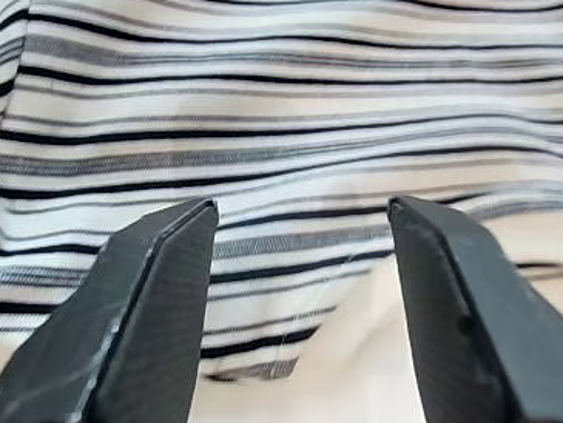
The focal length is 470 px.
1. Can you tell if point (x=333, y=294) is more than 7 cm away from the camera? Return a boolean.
true
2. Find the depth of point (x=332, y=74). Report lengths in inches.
7.2 in
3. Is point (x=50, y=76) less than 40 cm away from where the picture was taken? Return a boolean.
true
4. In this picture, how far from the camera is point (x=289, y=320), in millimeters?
151 mm
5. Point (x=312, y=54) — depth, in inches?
7.2 in
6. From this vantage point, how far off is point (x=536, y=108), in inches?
7.9 in
